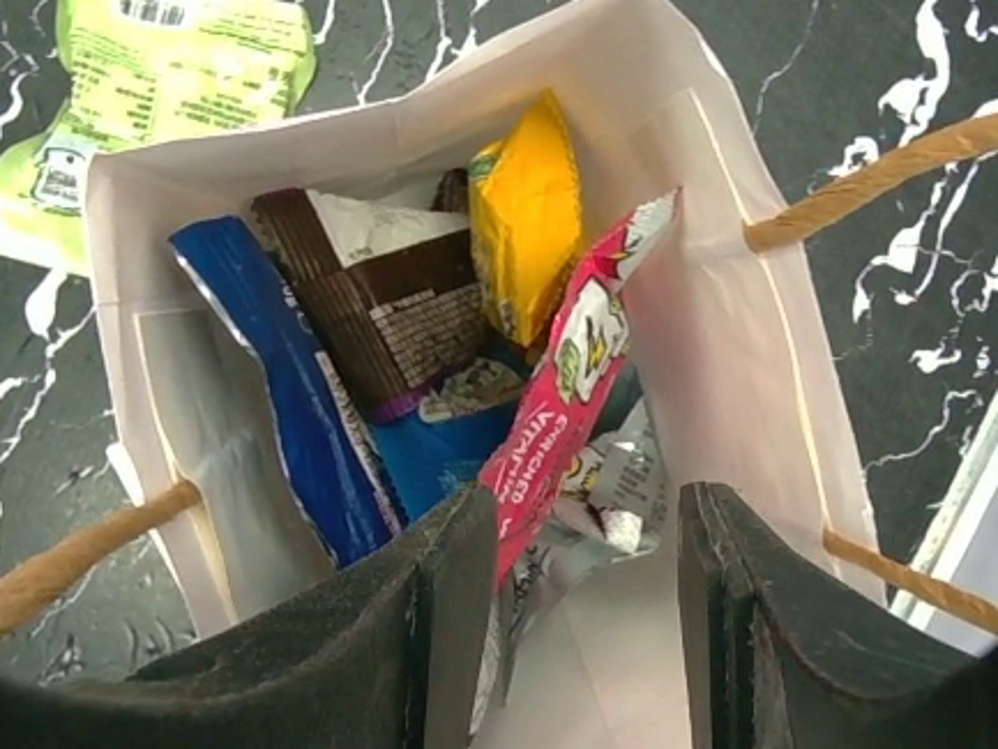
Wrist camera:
The estimate for the length of the packet at <526, 173> is 5.2 centimetres.
The distance between the camera and the paper bag comes out to 17.4 centimetres.
Measured point to point, the packet at <526, 173> and the paper bag at <741, 330> are 6.6 centimetres apart.
